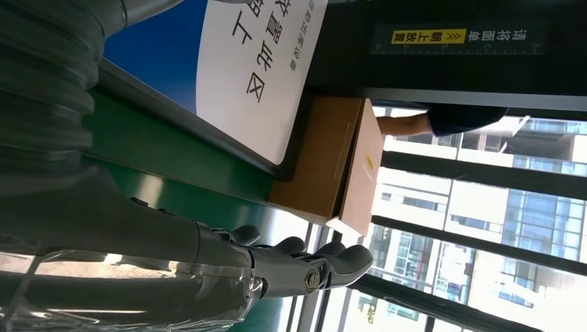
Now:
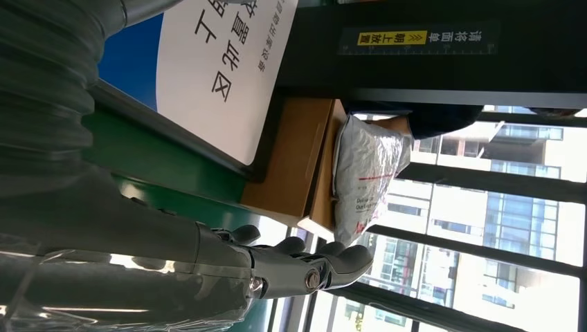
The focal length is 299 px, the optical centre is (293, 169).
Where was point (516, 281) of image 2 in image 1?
[535, 280]
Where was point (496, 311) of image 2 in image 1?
[513, 310]
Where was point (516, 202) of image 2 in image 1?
[539, 199]
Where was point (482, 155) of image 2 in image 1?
[504, 150]
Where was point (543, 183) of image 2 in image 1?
[568, 181]
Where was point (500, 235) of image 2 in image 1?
[521, 233]
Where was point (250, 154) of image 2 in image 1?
[280, 154]
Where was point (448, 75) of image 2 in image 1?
[487, 76]
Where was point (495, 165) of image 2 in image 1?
[518, 161]
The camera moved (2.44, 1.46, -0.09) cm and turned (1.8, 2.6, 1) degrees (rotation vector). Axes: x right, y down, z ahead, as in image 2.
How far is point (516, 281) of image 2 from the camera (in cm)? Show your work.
Match in image 1: (535, 280)
Lens distortion: small
Without the rotation = (535, 280) rotated by (-1.8, -2.6, -1) degrees = (518, 283)
Disparity in x = 518 - 516 = 2 px, too small to triangulate
Depth by eye: about 253.3 cm
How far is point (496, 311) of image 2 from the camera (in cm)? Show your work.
Match in image 1: (513, 310)
Lens distortion: small
Without the rotation = (513, 310) rotated by (-1.8, -2.6, -1) degrees = (498, 313)
Disparity in x = 498 - 496 = 2 px, too small to triangulate
Depth by eye: about 254.8 cm
